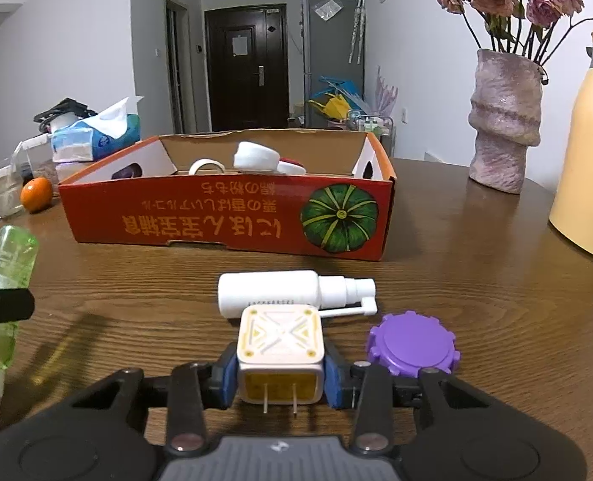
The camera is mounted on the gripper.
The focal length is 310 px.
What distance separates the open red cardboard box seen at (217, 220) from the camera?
0.25 m
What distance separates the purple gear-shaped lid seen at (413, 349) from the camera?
0.15 m
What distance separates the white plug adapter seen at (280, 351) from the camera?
0.12 m
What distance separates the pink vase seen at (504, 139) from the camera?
0.42 m
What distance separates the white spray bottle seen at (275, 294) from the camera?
0.18 m
